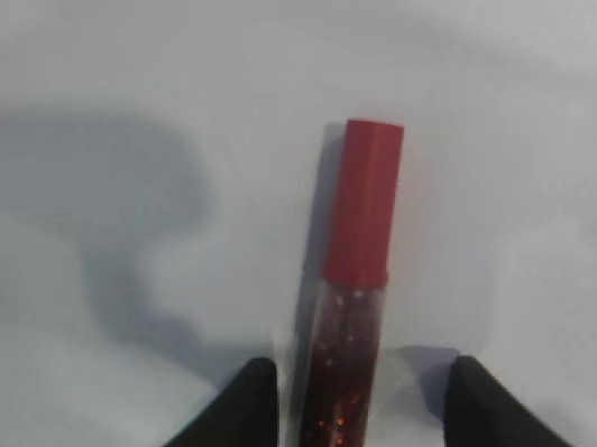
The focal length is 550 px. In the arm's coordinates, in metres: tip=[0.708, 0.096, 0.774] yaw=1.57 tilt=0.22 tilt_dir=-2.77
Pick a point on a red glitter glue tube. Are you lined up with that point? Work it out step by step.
Red glitter glue tube: at (346, 331)
Going straight down, the gripper lands at: (360, 395)
Error right in the picture ≈ -0.002 m
Error up in the picture ≈ 0.016 m
Picture right, in the arm's axes = (cos(yaw), sin(yaw)) = (cos(1.57), sin(1.57)) = (0.001, 1.000)
Picture up, in the arm's axes = (-sin(yaw), cos(yaw)) = (-1.000, 0.001)
Move = error right · picture right + error up · picture up = -0.002 · (0.001, 1.000) + 0.016 · (-1.000, 0.001) = (-0.016, -0.002) m
New position = tip + move = (0.708, 0.096) + (-0.016, -0.002) = (0.692, 0.094) m
Distance to move = √((-0.016)² + (-0.002)²) = 0.016 m
Lined up (within 0.02 m)? 0.016 < 0.02, so yes
